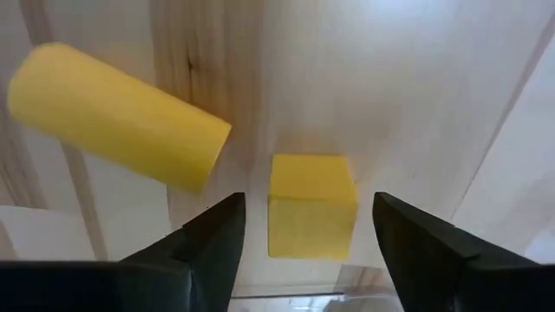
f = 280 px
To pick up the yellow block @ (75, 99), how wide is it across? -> It's about 2.7 centimetres across.
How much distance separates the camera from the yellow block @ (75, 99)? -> It's 8.4 centimetres away.
